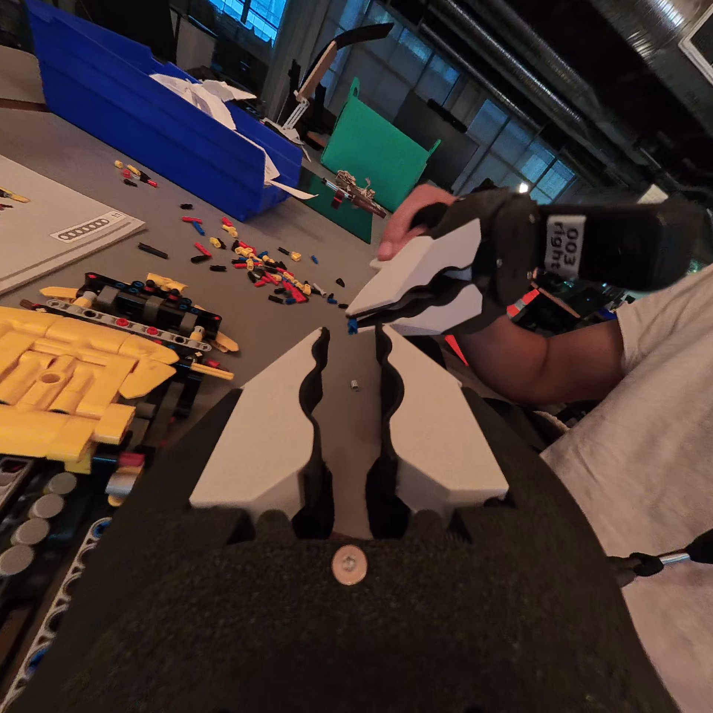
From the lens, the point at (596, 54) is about 356.0 cm away.
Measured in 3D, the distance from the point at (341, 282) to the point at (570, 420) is 72.0 cm.
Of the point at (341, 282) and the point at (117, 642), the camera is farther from the point at (341, 282).
